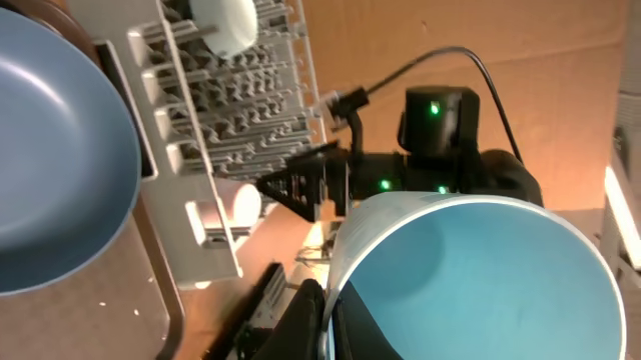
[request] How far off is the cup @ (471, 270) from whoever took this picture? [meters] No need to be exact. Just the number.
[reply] 0.14
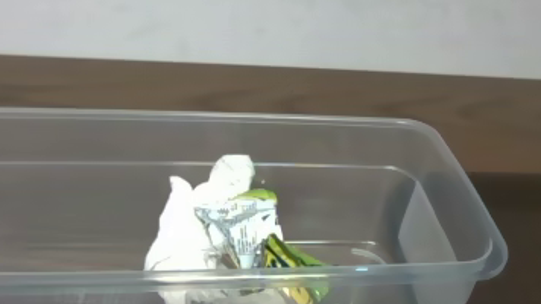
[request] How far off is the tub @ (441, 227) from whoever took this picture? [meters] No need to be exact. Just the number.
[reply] 0.27
